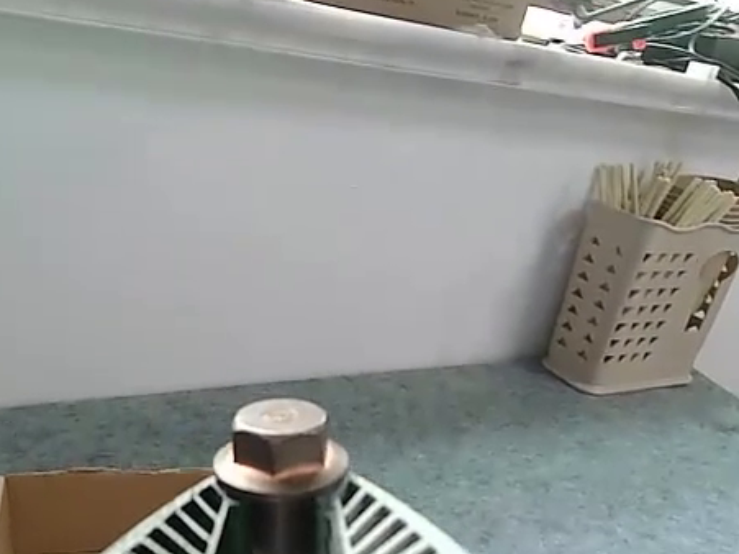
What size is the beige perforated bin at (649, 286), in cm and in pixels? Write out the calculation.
Physical size ≈ 15.6 cm
Edge pixels: (623, 390), (669, 226)
Size in pixels = sqrt((669 - 623)^2 + (390 - 226)^2) = 170 px
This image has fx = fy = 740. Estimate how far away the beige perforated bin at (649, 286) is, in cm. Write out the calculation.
Distance from the camera = focal length * physical size / size in pixels = 740 * 15.6 / 170 = 67.9 cm
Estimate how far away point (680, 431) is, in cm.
62.5
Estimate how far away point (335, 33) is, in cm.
44.7
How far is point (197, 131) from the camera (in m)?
0.464
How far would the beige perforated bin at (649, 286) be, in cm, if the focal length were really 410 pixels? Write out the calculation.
Distance from the camera = focal length * physical size / size in pixels = 410 * 15.6 / 170 = 37.6 cm
